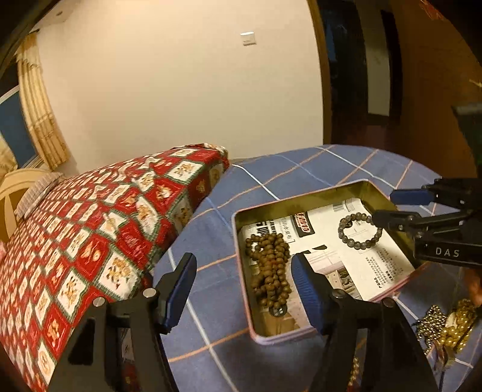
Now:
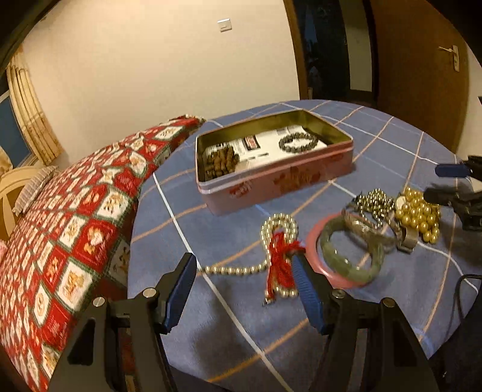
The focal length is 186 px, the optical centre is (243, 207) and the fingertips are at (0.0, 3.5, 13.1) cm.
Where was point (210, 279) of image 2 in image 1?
out of view
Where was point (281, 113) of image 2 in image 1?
[343, 185]
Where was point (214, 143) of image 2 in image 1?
[255, 221]
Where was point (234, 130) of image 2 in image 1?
[284, 205]
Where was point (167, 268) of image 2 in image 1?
out of view
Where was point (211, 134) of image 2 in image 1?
[254, 209]
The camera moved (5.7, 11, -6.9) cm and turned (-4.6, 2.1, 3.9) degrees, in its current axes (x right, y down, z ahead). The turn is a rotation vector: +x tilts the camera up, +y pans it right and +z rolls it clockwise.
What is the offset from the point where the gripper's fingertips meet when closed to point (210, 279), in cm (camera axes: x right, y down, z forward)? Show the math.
In image 1: out of view, so can't triangulate
Depth by eye ~ 15.1 cm
Right of the camera ~ -2.9 cm
Down from the camera ~ 6.2 cm
Offset = (right, down, depth) - fingertips = (-2.9, 6.2, 15.1) - (0.0, 3.5, 13.1) = (-2.9, 2.7, 2.0) cm
Between the fingers? no
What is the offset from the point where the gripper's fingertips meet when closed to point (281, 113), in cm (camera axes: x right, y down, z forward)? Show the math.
In image 1: (343, 185)
Lens distortion: too large to triangulate
Depth by eye ~ 29.4 cm
Right of the camera ~ 6.8 cm
Down from the camera ~ -16.6 cm
Offset = (right, down, depth) - fingertips = (6.8, -16.6, 29.4) - (0.0, 3.5, 13.1) = (6.8, -20.1, 16.3) cm
Between the fingers? no
